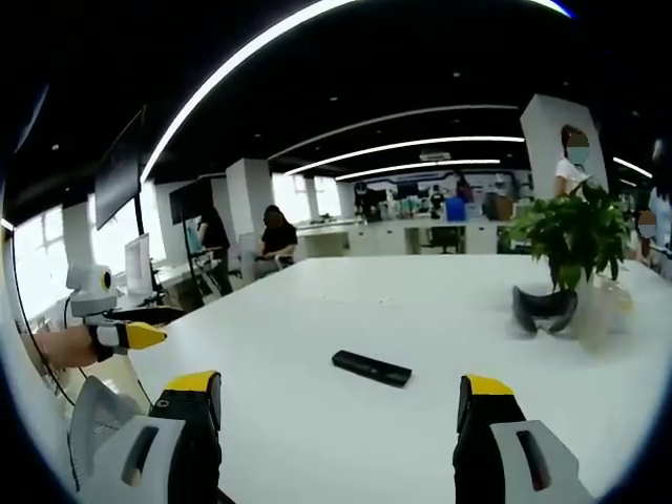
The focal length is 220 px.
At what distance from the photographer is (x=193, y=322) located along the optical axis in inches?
25.39

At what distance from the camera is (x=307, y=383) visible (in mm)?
352

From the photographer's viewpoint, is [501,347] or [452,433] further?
[501,347]

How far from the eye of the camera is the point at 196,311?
75.1cm

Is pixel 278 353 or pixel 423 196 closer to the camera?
pixel 278 353

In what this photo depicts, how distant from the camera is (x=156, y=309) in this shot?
0.842 feet

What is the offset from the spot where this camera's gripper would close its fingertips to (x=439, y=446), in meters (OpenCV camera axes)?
(0.115, 0.164, 0.059)

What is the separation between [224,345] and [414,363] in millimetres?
452

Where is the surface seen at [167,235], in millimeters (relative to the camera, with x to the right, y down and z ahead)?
(-2833, -562, 2883)

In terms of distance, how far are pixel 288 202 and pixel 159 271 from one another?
118.73 inches

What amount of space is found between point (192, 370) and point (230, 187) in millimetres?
3831

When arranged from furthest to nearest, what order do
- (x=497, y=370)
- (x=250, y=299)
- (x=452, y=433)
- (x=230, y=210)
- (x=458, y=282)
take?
(x=230, y=210)
(x=250, y=299)
(x=458, y=282)
(x=497, y=370)
(x=452, y=433)

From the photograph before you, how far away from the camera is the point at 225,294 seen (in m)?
2.226

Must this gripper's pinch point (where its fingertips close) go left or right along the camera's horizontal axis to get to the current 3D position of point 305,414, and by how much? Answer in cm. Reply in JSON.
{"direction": "left", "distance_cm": 6.0}

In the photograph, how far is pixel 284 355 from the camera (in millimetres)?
443

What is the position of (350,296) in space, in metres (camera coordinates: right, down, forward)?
(0.041, 0.089, 0.716)

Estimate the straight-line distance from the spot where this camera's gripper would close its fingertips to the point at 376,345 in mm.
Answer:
333

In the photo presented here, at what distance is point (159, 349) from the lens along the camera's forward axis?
0.471m

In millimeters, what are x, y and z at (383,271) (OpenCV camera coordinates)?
(197, 9, 933)

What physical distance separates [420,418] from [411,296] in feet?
1.419

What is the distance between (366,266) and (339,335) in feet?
1.974

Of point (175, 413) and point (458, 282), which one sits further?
point (458, 282)

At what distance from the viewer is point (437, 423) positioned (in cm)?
22.4

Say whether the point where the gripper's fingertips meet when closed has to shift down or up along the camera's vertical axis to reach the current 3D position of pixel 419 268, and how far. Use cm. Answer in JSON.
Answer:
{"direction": "up", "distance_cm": 6.0}

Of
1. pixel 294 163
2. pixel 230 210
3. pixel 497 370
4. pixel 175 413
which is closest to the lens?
pixel 175 413

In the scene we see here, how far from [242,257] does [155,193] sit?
7.870ft

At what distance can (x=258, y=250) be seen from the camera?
2.285 m
